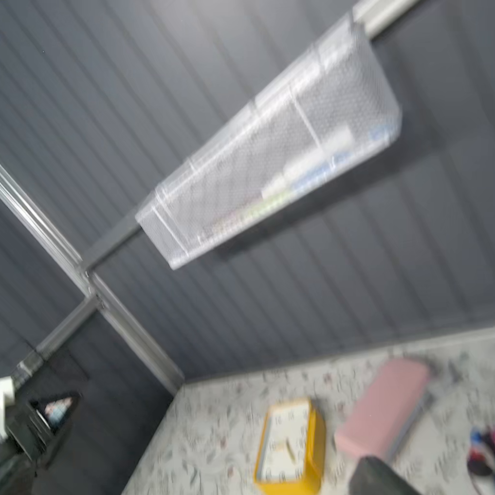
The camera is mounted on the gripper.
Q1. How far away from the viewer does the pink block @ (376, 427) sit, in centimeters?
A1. The depth is 45.3 centimeters.

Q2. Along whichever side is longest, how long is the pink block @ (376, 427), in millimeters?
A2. Estimated 162 millimeters.

